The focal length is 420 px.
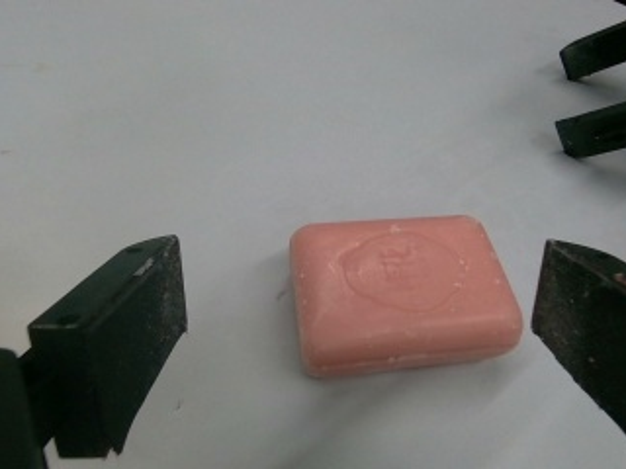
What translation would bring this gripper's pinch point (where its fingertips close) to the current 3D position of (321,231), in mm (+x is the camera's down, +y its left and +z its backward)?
(-8, 8, -41)

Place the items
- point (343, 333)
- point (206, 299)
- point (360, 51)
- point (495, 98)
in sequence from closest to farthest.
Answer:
point (343, 333) < point (206, 299) < point (495, 98) < point (360, 51)

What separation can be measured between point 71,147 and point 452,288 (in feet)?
0.614

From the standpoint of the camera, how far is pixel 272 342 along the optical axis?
15.6 cm

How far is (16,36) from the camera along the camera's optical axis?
0.258m

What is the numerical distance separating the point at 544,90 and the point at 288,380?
9.55 inches

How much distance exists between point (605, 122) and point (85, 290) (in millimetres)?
237

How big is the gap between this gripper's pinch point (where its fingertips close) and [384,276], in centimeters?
3.4

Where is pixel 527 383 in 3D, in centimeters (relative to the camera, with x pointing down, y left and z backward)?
(5.5, -7.8, -15.4)

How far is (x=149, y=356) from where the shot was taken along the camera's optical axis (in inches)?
3.10

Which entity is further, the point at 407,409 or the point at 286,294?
the point at 286,294

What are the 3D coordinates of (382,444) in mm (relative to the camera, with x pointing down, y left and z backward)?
(69, -23, -138)

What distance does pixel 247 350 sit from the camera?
15.3cm

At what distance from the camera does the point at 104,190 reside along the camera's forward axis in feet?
0.630

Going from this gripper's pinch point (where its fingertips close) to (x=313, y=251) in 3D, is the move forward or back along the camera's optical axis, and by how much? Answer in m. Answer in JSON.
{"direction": "forward", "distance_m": 0.035}

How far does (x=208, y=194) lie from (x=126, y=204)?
0.036 metres

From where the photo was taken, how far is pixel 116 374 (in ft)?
0.223

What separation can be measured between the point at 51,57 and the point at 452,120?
23.7cm

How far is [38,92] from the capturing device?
228mm

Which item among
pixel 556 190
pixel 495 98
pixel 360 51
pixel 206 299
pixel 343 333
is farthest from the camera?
pixel 360 51

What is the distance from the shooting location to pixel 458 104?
9.85 inches

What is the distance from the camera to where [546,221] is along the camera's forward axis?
20.1 centimetres

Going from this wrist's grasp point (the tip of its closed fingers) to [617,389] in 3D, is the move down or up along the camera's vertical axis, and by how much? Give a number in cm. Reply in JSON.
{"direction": "down", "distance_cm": 2.0}

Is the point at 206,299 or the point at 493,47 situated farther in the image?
the point at 493,47

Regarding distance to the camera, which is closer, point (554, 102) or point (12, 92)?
point (12, 92)

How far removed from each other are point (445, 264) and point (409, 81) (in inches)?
6.13

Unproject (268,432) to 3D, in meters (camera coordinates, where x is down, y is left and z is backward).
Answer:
(0.065, 0.014, -0.138)
